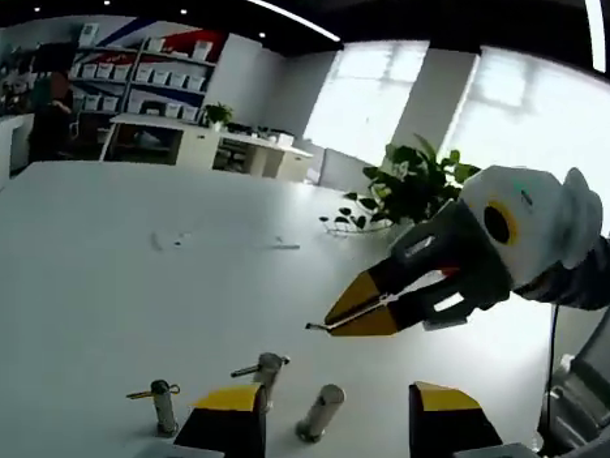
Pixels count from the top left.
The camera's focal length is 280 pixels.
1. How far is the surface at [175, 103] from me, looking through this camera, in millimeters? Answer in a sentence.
The surface at [175, 103] has a depth from the camera of 4235 mm.
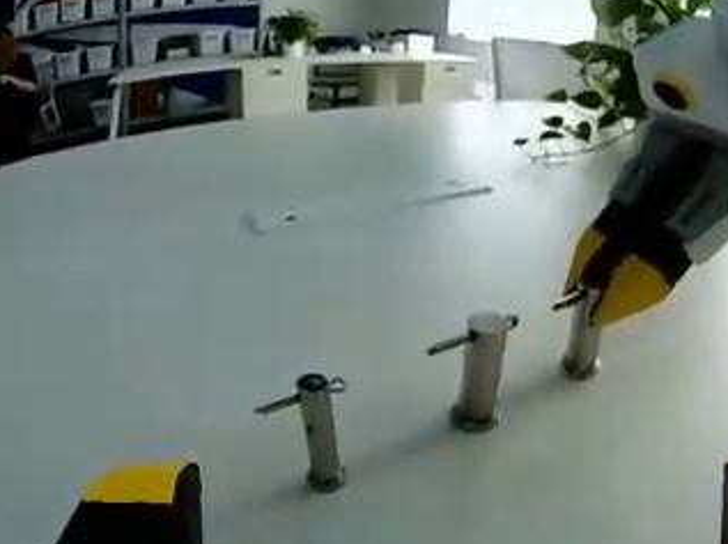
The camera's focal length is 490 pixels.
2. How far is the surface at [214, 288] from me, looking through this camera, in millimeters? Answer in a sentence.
The surface at [214, 288] has a depth from the camera of 384 mm.
